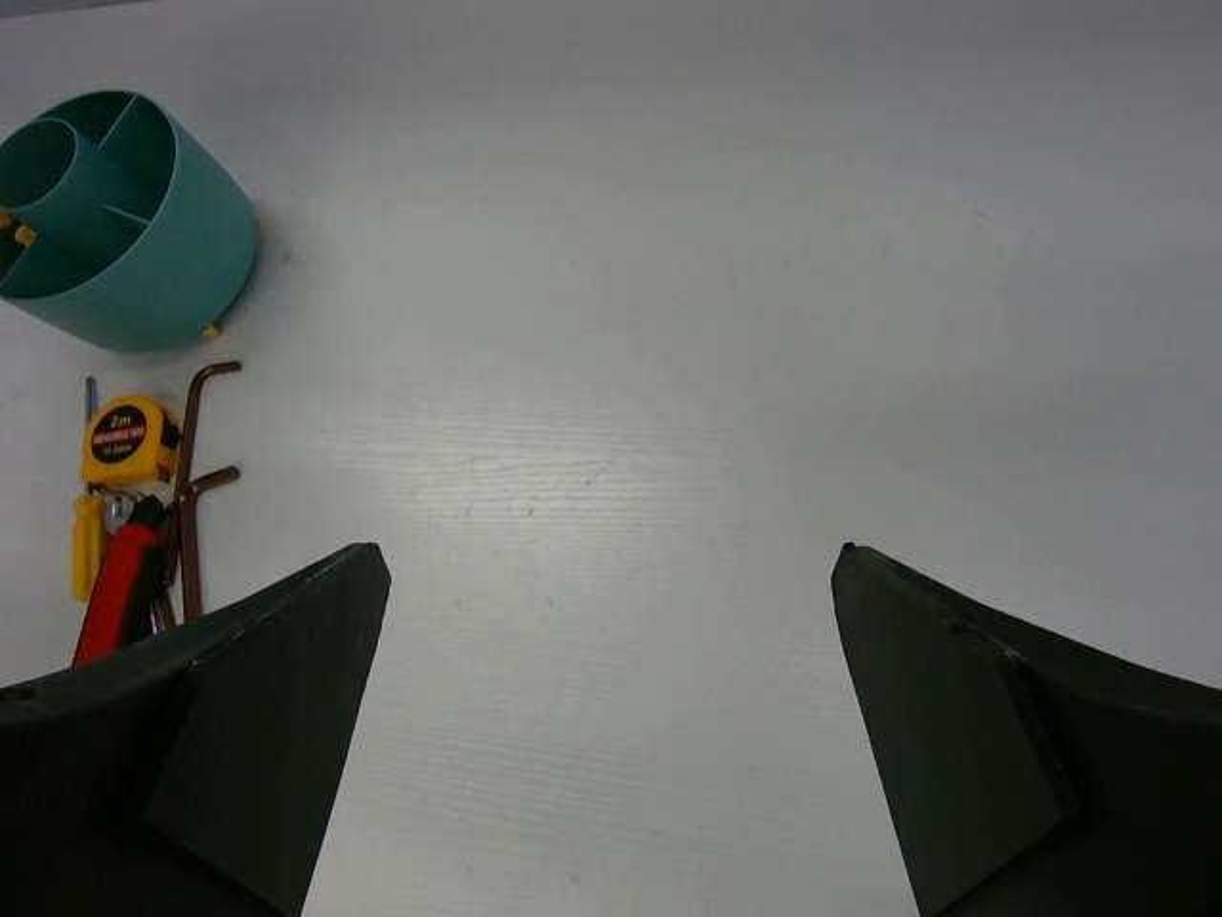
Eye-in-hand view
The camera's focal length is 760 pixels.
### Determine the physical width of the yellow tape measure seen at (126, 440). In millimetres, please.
58

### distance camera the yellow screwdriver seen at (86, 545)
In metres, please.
0.455

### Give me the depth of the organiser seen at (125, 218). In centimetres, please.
43.4

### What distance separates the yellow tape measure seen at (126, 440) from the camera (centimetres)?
46.5

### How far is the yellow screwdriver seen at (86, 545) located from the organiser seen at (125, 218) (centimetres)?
19.8

